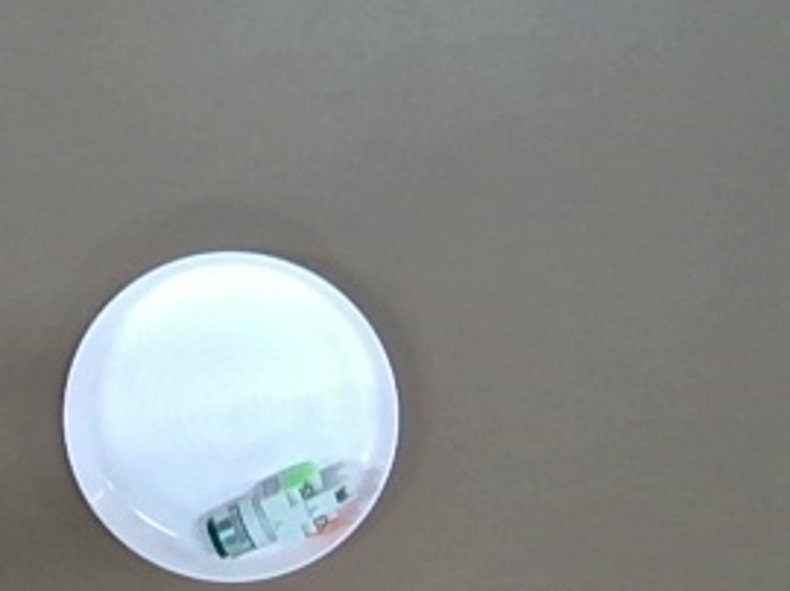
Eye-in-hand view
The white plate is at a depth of 63.6 centimetres.
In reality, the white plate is 18.3 centimetres wide.
